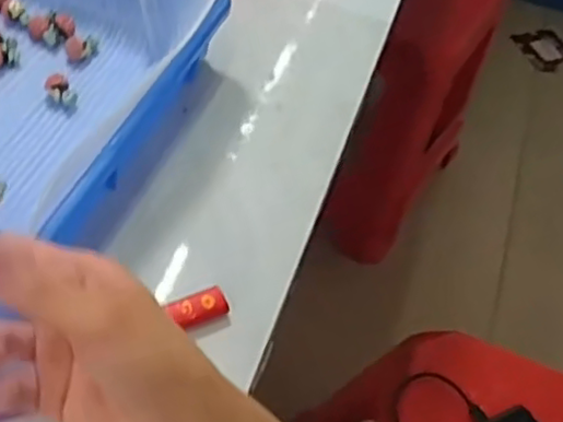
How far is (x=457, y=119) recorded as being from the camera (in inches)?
54.31

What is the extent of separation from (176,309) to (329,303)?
3.210 ft

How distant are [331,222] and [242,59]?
0.801 m

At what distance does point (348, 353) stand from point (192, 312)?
99.4 centimetres

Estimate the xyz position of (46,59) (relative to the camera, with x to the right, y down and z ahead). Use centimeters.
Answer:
(-19.2, -12.4, 53.5)

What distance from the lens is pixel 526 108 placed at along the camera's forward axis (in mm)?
1631

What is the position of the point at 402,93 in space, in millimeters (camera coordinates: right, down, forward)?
(198, -205, 1254)

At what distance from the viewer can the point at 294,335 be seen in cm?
138.3

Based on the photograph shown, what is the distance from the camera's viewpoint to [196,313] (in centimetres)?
43.1

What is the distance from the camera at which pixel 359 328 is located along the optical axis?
1.388 metres

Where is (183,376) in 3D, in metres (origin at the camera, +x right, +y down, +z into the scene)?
(-0.041, 0.067, 0.284)

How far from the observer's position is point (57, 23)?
0.542 meters

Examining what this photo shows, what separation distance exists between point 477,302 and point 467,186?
0.238 metres

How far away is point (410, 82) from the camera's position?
48.91 inches

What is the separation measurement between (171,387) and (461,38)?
41.70 inches

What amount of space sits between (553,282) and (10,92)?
4.086ft

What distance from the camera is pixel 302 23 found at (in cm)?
62.8

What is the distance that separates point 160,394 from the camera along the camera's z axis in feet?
0.925
